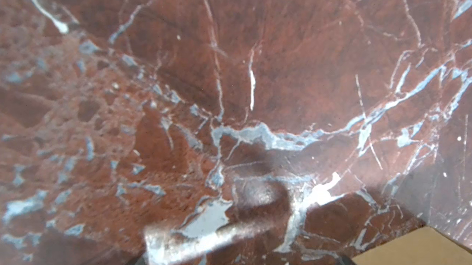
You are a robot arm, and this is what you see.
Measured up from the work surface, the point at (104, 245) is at 0.0cm.
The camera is 8.8cm above the work surface.
